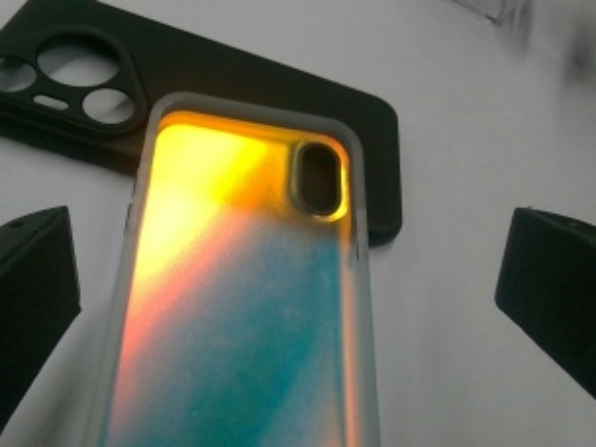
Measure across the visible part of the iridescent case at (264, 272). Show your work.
True size ≈ 8.3 cm
Edge pixels: (120, 272), (367, 272)
Apparent size = 367 − 120 = 247 px
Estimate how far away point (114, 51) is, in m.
0.17
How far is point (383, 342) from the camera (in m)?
0.14
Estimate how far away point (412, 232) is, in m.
0.17
